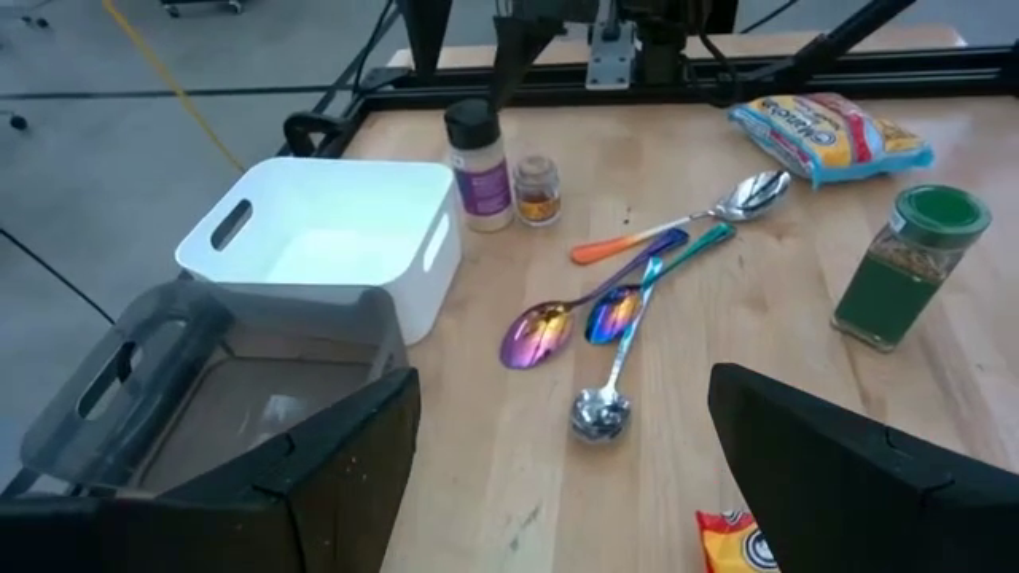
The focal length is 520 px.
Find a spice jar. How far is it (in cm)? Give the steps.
Pixel: (535, 174)
Opposite edges: (536, 156), (536, 225)
Span in pixels = 225 - 156 = 69 px
Actual span ≈ 6.1 cm
Depth = focal length * actual span / span in pixels = 520 * 6.1 / 69 = 46.0 cm
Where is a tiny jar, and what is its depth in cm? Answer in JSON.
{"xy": [940, 220], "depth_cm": 28.5}
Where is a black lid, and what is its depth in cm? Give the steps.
Pixel: (472, 120)
Opposite edges: (446, 129), (498, 118)
Span in pixels = sqrt((498 - 446)^2 + (129 - 118)^2) = 53 px
Actual span ≈ 4.2 cm
Depth = focal length * actual span / span in pixels = 520 * 4.2 / 53 = 41.2 cm
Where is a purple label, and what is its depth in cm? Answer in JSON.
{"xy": [483, 185], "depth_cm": 44.3}
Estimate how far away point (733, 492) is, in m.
0.30
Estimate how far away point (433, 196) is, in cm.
43.9
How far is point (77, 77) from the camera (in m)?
3.20
